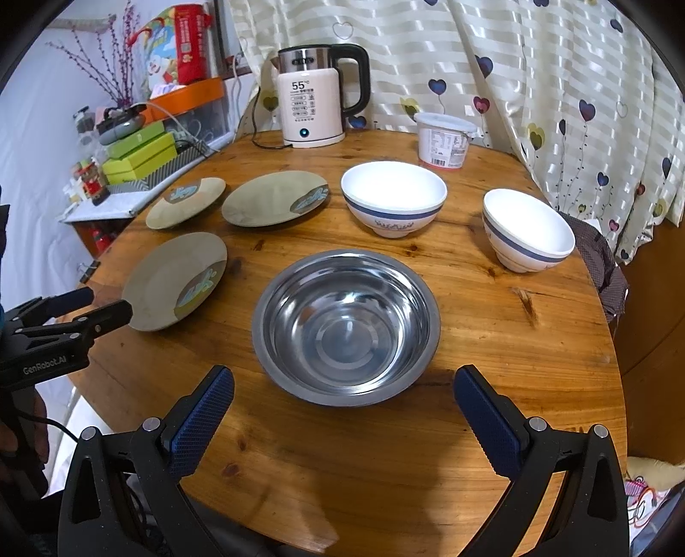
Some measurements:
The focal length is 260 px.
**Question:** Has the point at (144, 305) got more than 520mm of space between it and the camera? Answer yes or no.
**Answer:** no

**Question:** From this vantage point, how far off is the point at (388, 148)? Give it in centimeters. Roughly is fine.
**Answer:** Close to 49cm.

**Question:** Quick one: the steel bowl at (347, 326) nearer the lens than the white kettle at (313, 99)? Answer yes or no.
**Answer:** yes

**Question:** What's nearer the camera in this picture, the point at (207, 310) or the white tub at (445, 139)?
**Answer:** The point at (207, 310).

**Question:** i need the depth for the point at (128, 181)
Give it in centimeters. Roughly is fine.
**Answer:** The camera is 47cm from the point at (128, 181).

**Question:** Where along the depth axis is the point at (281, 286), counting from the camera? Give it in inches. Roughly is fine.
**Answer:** Approximately 8in.

